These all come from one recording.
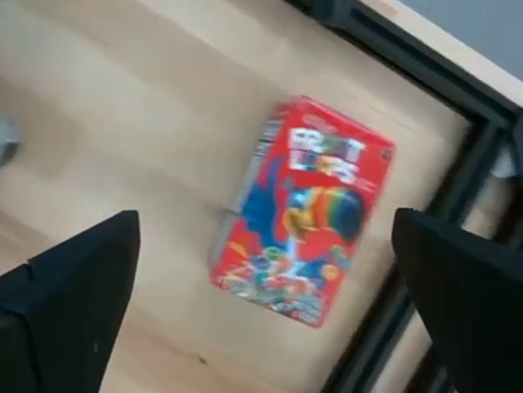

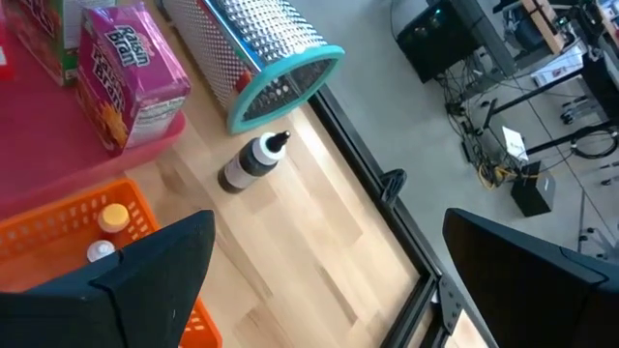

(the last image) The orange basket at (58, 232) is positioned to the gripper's left.
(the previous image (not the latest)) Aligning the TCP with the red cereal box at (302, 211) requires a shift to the right.
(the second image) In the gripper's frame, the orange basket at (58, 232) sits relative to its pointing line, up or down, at 7.3 cm down.
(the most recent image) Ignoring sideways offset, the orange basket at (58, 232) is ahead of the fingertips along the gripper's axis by 11.2 cm.
